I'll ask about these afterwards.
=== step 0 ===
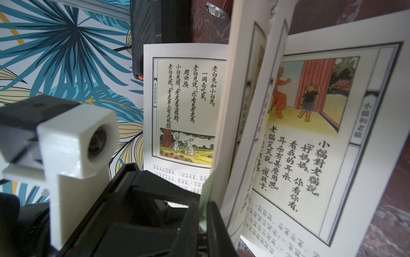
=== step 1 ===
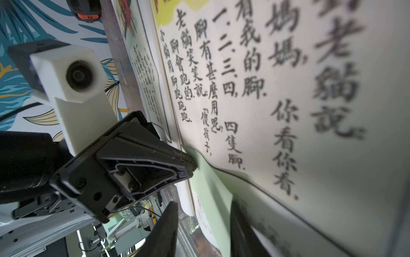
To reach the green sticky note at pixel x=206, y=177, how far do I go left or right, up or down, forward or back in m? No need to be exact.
0.00 right, 0.01 up, 0.02 forward

